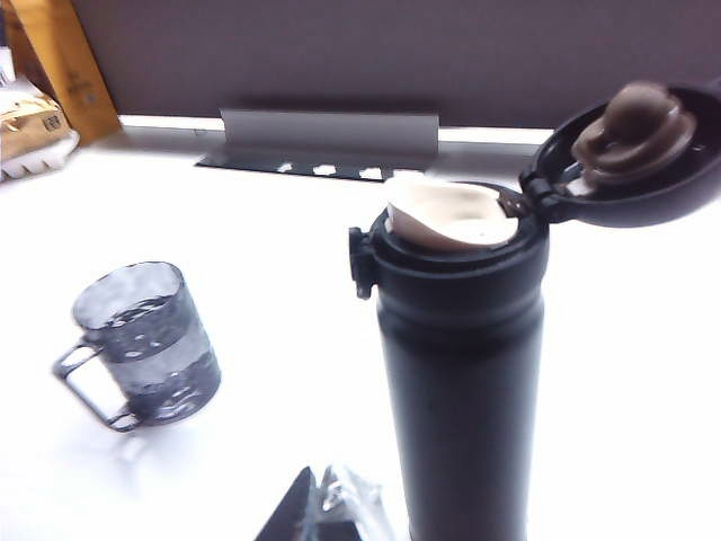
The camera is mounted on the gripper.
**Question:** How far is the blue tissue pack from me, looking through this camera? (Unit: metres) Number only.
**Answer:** Blue tissue pack not found

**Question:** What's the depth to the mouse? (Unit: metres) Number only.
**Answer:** Not in frame

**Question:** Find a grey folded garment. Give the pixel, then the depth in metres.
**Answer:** Not in the image

